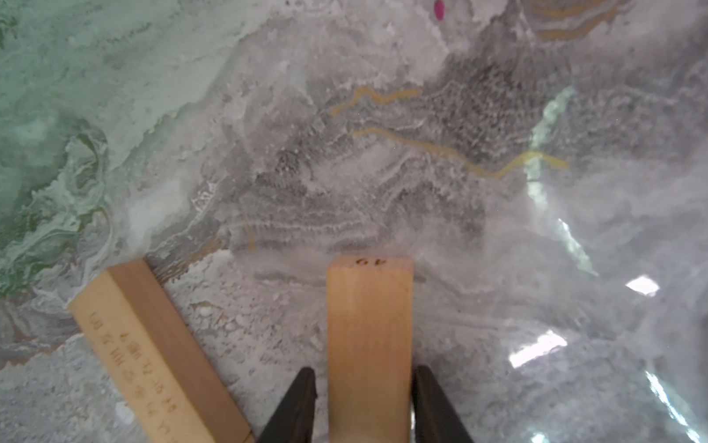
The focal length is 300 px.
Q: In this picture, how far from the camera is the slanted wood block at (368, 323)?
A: Roughly 84 millimetres.
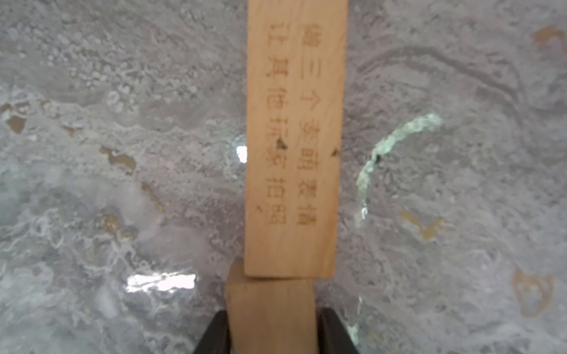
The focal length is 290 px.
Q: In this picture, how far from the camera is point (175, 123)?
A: Roughly 87 millimetres.
